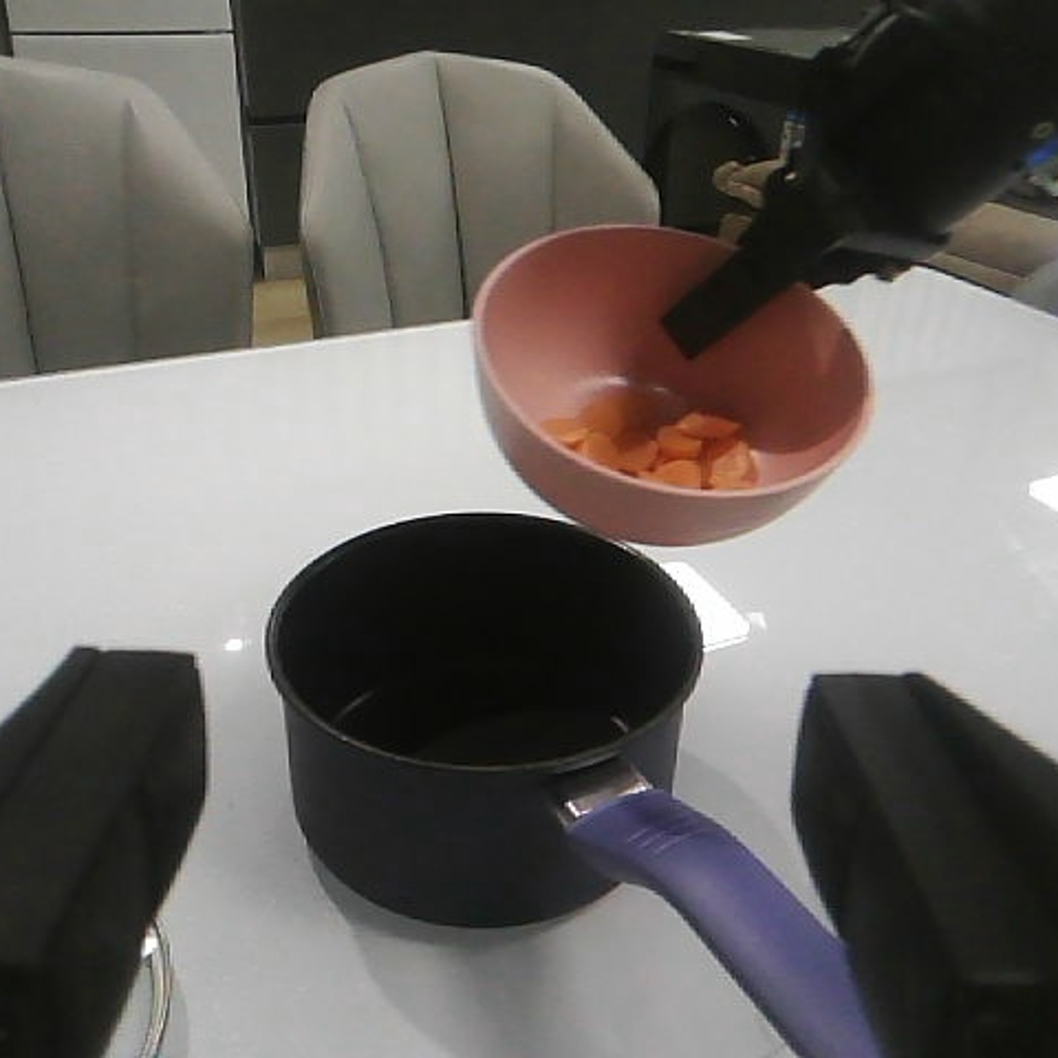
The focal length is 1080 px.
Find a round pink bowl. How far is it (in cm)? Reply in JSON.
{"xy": [571, 307], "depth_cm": 39.9}
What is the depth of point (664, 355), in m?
0.40
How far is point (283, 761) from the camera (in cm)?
47.4
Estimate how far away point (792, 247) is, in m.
0.35
